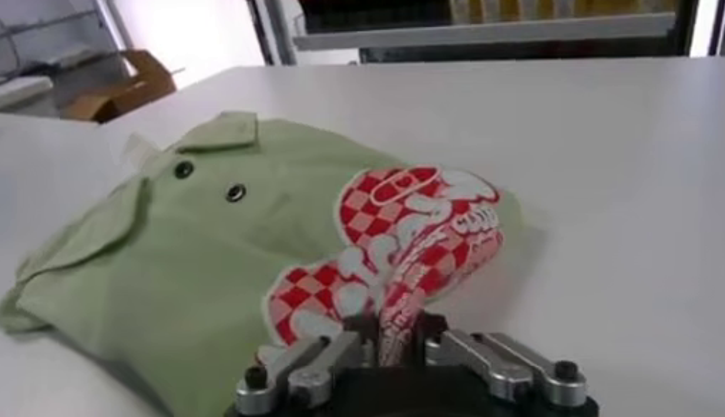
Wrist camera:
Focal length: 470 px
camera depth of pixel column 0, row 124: 32 inches.
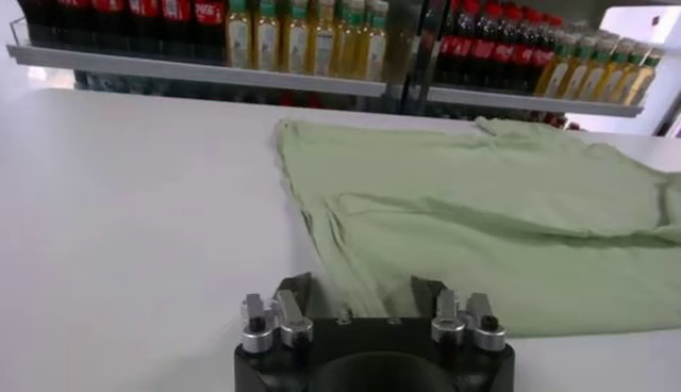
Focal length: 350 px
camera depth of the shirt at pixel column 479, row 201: 14 inches.
